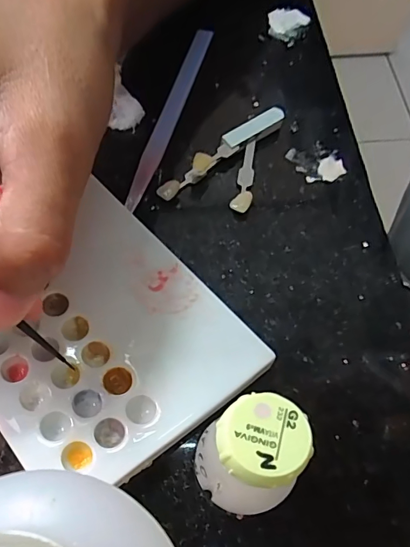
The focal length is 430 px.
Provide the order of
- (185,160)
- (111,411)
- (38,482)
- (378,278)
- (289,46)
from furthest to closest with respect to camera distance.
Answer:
(289,46)
(185,160)
(378,278)
(111,411)
(38,482)

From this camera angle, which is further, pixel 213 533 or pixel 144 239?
pixel 144 239

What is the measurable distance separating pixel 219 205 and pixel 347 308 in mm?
74

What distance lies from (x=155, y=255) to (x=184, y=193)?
0.155 feet

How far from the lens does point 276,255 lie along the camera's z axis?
19.7cm

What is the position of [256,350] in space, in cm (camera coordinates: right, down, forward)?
(1.8, 2.9, 15.7)

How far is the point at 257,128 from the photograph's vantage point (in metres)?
0.234

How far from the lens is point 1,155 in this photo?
11.6 cm

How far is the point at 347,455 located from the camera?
147 millimetres

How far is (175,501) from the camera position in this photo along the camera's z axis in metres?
0.132

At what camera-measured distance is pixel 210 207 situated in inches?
8.34

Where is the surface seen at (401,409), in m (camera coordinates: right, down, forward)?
(0.072, 0.051, 0.159)

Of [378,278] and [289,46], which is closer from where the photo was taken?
[378,278]

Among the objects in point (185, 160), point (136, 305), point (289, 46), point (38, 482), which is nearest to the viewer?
point (38, 482)

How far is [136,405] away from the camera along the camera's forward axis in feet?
0.466

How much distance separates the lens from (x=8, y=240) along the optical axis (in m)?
0.105

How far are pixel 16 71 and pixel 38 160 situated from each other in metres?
0.024

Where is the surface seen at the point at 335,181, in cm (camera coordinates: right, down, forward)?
(6.0, -3.9, 22.5)

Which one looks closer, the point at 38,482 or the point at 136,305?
the point at 38,482

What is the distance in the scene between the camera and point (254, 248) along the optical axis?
7.82 inches

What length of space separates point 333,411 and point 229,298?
0.061m

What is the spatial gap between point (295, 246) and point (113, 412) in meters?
0.110
